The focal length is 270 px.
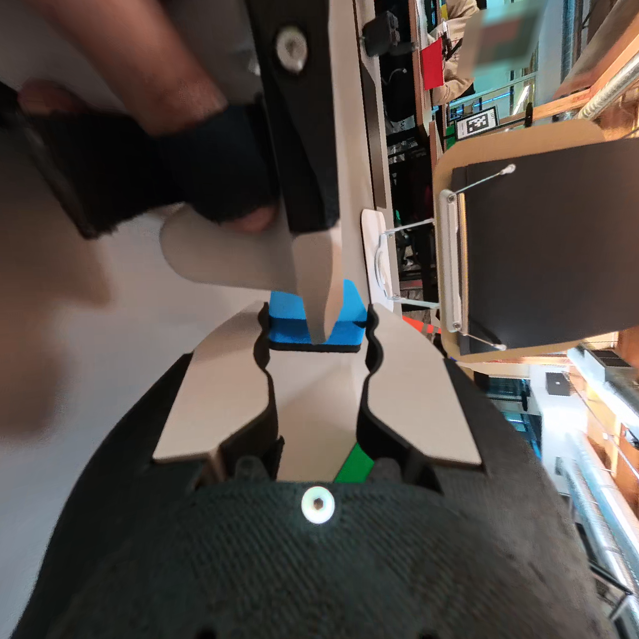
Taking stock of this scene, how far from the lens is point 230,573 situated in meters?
0.042

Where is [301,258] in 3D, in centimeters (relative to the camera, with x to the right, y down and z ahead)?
(-0.6, -1.9, 8.3)

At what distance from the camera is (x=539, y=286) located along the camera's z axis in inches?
16.33

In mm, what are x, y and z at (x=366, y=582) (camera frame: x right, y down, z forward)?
(7, 41, 41)

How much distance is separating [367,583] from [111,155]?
0.101 meters

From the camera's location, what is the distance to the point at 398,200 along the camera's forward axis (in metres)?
2.241

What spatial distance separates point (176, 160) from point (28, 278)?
0.300 ft

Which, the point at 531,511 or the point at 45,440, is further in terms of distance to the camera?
the point at 45,440

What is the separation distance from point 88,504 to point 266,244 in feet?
0.246

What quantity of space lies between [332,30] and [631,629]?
22.667 ft

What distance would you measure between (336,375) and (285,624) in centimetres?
32.0

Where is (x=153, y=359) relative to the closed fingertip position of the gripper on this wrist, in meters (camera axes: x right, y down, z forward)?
(-0.090, 0.029, 0.000)

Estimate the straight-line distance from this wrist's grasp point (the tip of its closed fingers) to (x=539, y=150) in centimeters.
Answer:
44.5

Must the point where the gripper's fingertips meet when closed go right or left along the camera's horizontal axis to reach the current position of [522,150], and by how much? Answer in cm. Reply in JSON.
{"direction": "right", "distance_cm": 28.3}

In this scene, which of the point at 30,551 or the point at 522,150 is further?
the point at 522,150

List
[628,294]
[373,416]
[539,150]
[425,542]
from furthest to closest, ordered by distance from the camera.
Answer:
[628,294], [539,150], [373,416], [425,542]

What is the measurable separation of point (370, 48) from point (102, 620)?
2.456 feet

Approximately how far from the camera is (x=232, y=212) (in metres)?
0.074

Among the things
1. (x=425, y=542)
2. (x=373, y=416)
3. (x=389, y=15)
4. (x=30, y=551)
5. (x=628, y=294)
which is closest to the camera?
(x=425, y=542)

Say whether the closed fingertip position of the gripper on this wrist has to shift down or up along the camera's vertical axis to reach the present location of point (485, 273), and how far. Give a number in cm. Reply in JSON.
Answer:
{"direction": "up", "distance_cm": 6.4}

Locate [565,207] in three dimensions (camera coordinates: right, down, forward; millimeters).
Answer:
(358, -163, 390)

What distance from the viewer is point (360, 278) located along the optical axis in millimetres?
454

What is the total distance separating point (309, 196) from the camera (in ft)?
0.234

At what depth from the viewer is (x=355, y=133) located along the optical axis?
0.452 metres

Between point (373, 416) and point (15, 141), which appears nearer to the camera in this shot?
point (373, 416)

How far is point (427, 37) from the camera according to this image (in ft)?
5.825

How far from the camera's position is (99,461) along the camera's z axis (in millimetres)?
60
